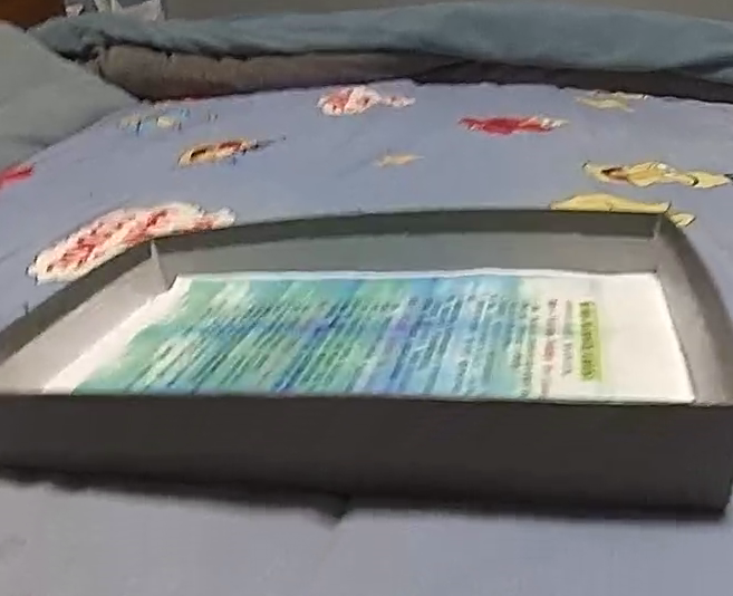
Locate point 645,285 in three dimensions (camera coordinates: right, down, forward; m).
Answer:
(0.137, -0.011, 0.324)

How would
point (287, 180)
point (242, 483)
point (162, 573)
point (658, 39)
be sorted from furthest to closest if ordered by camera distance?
point (658, 39)
point (287, 180)
point (242, 483)
point (162, 573)

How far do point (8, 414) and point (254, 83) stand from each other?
1.11 m

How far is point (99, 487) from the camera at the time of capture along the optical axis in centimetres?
22.2

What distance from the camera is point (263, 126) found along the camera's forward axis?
911 mm

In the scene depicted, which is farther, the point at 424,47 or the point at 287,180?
the point at 424,47

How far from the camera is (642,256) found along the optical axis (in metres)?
0.34

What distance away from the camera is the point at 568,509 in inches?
7.15

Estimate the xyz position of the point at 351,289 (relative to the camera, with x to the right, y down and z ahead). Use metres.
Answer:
(-0.008, -0.005, 0.363)

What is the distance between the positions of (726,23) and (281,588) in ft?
4.21

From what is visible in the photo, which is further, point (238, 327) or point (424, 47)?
point (424, 47)

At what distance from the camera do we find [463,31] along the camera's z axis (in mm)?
1174

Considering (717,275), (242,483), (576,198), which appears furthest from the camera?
(576,198)

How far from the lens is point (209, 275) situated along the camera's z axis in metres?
0.40

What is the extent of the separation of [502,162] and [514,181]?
0.08 m

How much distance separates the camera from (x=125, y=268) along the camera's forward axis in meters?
0.39

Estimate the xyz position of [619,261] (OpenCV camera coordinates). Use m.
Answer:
(0.130, -0.023, 0.341)

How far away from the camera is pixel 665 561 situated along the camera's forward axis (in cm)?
15.7

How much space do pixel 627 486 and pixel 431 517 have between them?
0.188 feet

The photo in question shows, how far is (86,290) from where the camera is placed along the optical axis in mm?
355

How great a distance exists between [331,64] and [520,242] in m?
0.96

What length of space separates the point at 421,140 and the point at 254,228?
392mm

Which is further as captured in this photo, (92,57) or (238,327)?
(92,57)
